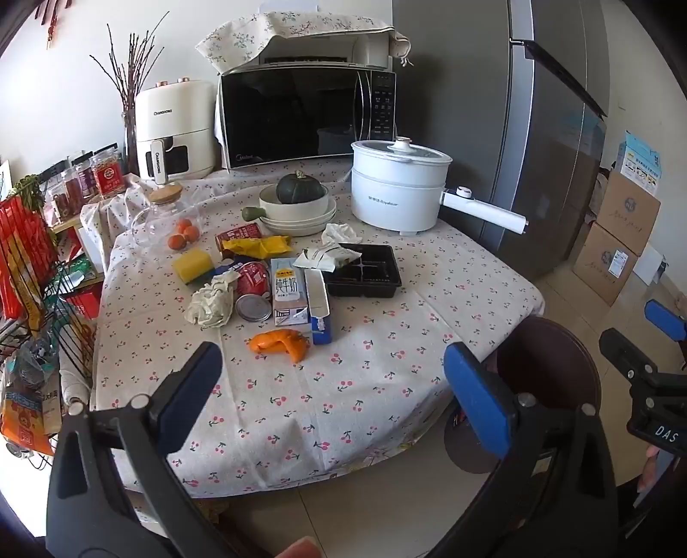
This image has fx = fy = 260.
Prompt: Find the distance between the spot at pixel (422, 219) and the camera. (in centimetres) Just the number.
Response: 54.5

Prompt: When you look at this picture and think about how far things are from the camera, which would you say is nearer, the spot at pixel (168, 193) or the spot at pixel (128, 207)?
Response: spot at pixel (168, 193)

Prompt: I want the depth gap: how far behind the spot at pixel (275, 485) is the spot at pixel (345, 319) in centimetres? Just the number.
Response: 14.2

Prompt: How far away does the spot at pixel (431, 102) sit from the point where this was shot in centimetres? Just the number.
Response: 66.9

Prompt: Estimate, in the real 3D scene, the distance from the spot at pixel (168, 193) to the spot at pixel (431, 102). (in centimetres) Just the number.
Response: 78.3

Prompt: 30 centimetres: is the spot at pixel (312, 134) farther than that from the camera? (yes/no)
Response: yes

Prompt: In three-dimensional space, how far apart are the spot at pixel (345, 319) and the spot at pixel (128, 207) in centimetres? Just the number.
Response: 63.4

